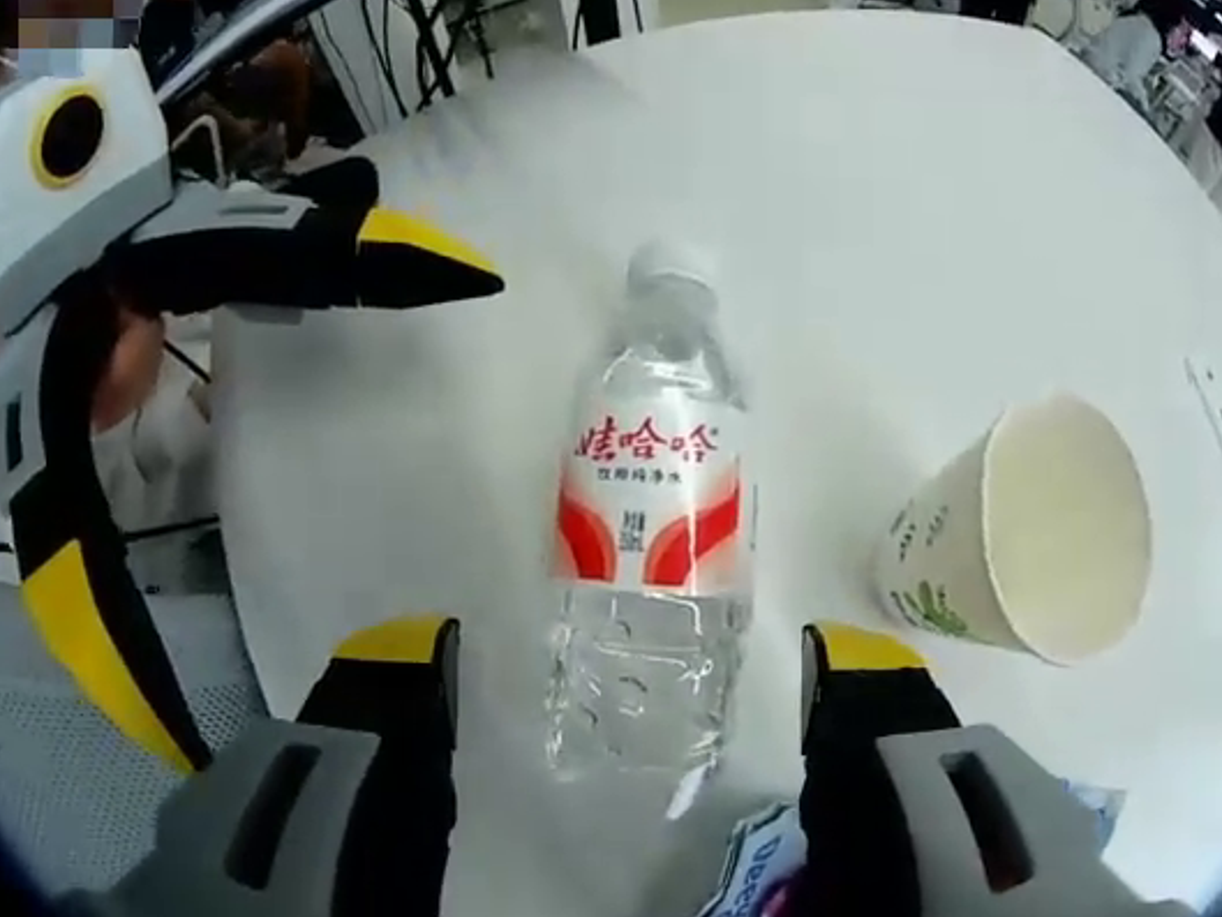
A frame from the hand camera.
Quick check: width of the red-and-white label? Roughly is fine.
2 inches
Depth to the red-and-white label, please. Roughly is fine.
4 inches
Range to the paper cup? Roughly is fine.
3 inches
